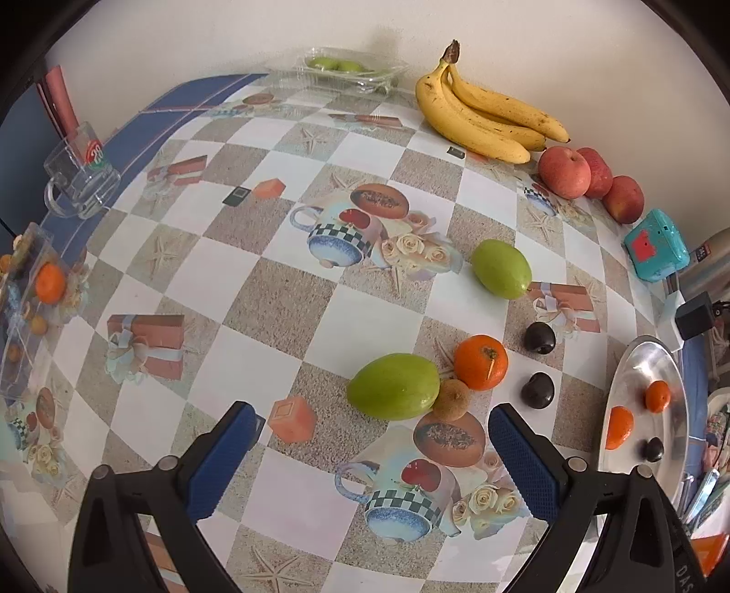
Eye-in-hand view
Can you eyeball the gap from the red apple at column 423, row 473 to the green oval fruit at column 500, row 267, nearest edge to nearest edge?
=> 0.126 m.
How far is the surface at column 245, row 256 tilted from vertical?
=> 90 deg.
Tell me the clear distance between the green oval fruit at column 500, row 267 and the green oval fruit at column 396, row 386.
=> 0.082 m.
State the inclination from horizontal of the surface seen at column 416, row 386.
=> 14 deg.
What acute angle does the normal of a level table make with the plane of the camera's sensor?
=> 64 deg.
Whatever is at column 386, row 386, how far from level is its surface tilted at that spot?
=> 24 deg.
